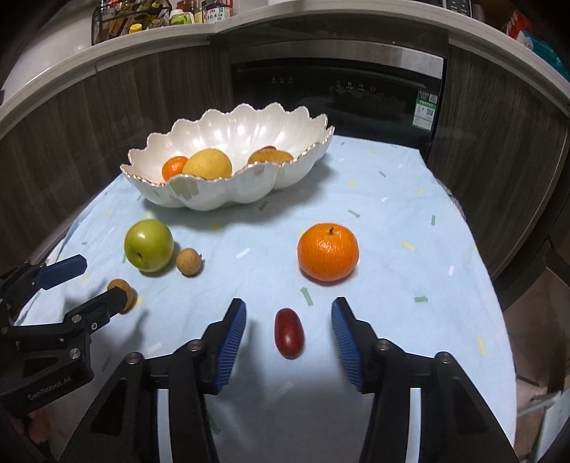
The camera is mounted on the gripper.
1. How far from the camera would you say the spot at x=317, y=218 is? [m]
0.219 m
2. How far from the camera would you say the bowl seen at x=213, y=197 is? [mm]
187 mm
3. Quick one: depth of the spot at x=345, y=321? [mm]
95 mm
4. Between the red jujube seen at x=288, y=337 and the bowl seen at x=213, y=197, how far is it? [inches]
5.3 in
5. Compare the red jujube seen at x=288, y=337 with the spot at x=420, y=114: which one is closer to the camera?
the red jujube seen at x=288, y=337
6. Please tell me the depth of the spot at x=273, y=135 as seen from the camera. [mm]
332 mm
